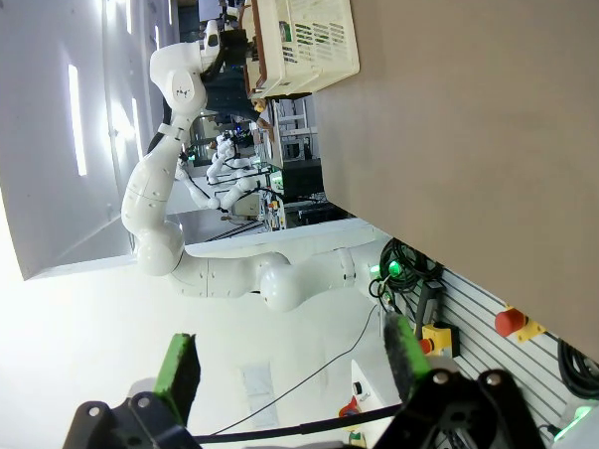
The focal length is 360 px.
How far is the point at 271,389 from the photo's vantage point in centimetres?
211.0

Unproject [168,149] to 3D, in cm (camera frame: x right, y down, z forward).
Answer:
(-32.1, -18.5, 82.4)

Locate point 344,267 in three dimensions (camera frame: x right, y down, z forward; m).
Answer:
(0.124, 0.120, 0.979)

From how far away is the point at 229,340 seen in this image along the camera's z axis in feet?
6.58

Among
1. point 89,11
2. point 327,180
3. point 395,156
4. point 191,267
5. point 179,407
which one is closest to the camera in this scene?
point 179,407

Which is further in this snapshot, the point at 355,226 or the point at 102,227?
the point at 102,227

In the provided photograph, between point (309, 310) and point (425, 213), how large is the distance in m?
1.58

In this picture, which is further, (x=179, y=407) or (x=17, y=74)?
(x=17, y=74)

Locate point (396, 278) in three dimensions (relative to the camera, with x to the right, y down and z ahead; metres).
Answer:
(0.260, 0.143, 0.918)

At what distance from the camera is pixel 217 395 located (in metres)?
2.06

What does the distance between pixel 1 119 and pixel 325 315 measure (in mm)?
2429

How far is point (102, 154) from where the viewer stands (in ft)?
11.53

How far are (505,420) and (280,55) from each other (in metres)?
0.69

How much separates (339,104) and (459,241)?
0.53 metres

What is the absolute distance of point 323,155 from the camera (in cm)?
108.7

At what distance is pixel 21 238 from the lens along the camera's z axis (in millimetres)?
1866

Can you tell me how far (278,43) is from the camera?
638mm

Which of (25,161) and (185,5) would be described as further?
(185,5)

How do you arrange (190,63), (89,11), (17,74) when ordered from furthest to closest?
(89,11) > (17,74) > (190,63)

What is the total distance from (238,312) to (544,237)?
184.7 cm

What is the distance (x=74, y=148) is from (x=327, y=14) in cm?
303.2

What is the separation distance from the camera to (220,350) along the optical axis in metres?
2.01

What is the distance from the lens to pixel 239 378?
2062mm
